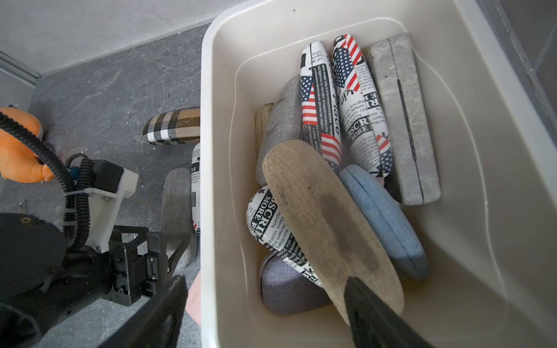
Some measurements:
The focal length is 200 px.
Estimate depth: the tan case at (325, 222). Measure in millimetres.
about 147 millimetres
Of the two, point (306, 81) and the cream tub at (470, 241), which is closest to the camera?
the cream tub at (470, 241)
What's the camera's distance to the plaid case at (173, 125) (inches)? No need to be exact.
about 15 inches
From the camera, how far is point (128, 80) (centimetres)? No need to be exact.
about 49 centimetres
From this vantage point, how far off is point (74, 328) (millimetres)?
about 360 millimetres
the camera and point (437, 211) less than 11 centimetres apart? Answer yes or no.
no
